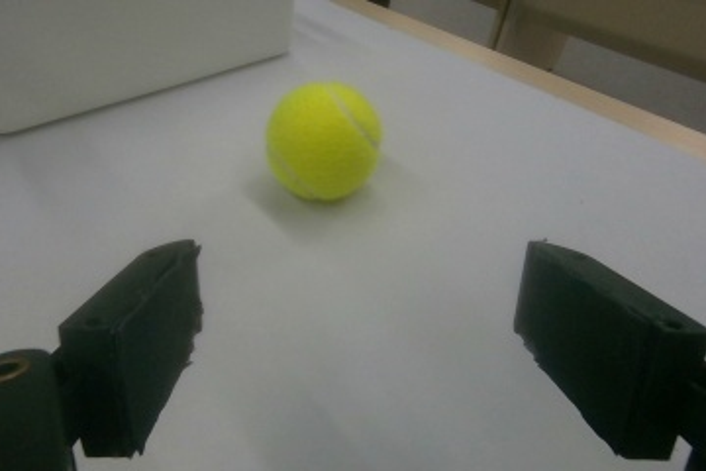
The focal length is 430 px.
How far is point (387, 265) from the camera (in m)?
0.229
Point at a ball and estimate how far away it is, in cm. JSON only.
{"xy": [324, 140], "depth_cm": 21.8}
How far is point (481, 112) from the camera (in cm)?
34.9
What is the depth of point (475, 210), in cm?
26.3
